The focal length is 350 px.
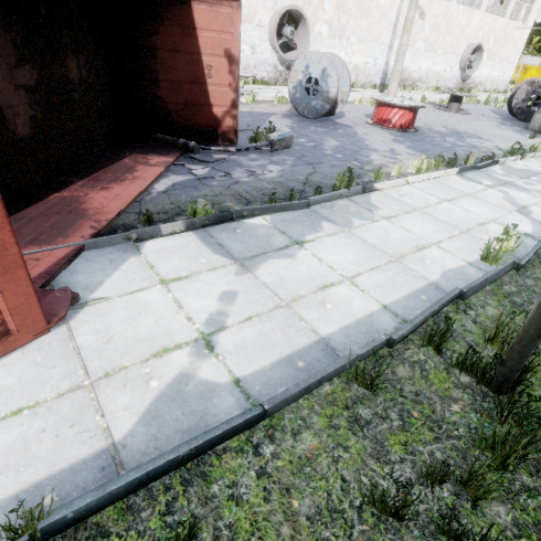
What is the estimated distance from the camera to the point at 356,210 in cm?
636

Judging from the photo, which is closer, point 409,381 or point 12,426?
point 12,426

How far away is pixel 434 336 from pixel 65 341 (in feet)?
11.5

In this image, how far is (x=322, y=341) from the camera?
354cm

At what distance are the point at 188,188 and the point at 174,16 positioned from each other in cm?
354

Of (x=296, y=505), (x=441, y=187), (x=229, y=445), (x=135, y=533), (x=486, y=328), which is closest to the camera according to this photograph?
(x=135, y=533)

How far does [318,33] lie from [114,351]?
68.2 feet

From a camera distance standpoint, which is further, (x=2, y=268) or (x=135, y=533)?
(x=2, y=268)

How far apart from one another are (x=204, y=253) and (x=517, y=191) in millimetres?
7859

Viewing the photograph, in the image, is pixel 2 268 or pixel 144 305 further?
pixel 144 305

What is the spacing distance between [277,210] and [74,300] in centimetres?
336

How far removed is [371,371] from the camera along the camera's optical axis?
10.7 feet

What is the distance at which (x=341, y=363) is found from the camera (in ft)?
10.3

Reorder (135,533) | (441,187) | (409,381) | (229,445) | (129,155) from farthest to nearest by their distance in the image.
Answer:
1. (441,187)
2. (129,155)
3. (409,381)
4. (229,445)
5. (135,533)

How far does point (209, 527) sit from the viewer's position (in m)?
2.17

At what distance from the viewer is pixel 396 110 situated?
41.0ft

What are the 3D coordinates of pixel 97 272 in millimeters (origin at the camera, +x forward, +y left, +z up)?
(4148, 1941, -21)

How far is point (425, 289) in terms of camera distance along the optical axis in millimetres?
4440

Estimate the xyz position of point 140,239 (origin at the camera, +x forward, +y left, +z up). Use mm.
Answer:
(4833, 1708, 415)

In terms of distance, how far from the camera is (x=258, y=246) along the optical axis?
4.99 m

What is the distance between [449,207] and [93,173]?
22.0ft

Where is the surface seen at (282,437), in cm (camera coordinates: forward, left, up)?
(267, -9, -127)

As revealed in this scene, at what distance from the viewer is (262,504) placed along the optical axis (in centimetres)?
229
